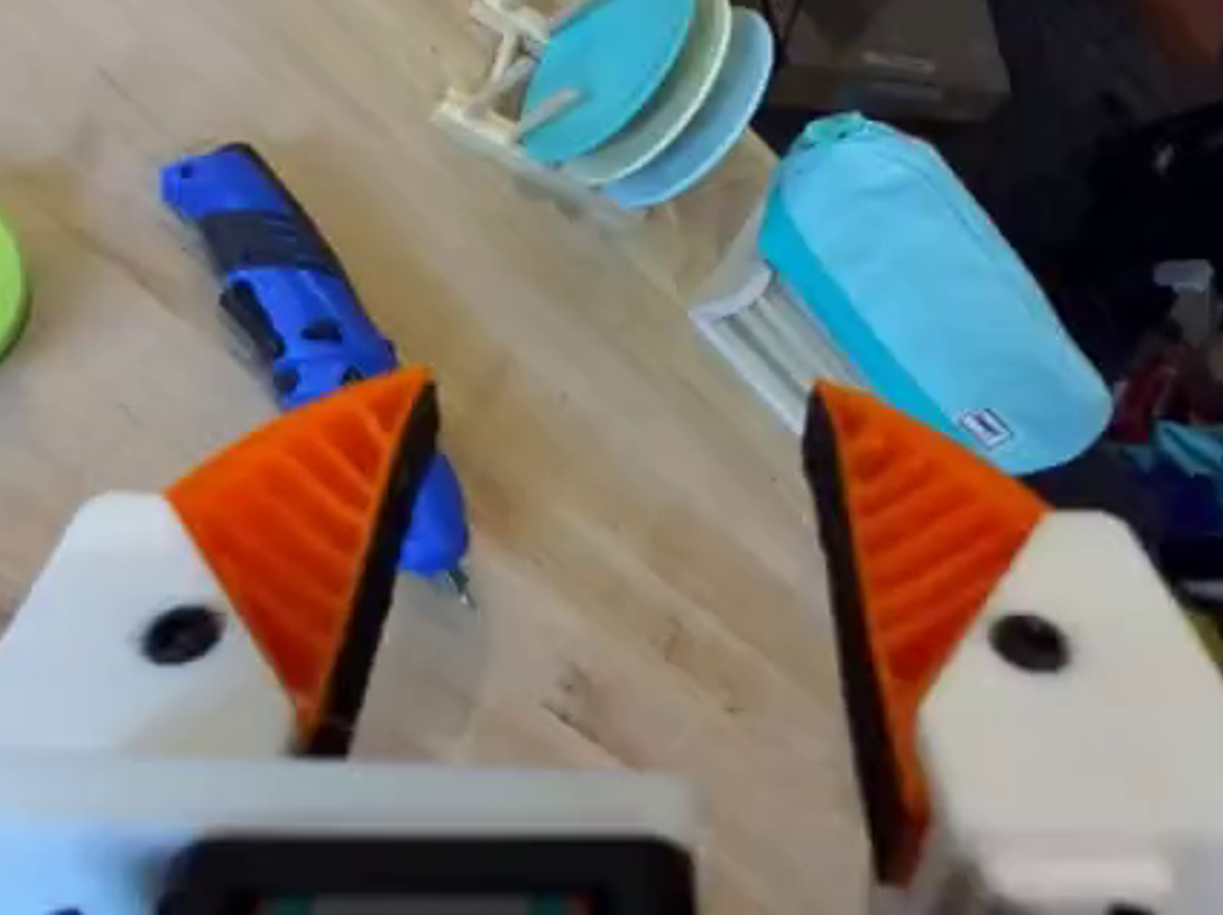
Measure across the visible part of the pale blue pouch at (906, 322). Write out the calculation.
Actual size ≈ 10.3 cm
Opposite edges: (851, 369), (1005, 239)
Apparent size = √((1005 - 851)² + (369 - 239)²) = 202 px
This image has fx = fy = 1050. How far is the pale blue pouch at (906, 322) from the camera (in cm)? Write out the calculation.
Depth = focal length · actual size / apparent size = 1050 · 10.3 / 202 = 53.5 cm
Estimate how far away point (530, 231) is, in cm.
55.3
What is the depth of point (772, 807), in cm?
56.9
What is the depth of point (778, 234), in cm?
55.3
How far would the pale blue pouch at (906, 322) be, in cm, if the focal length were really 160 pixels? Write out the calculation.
Depth = focal length · actual size / apparent size = 160 · 10.3 / 202 = 8.2 cm
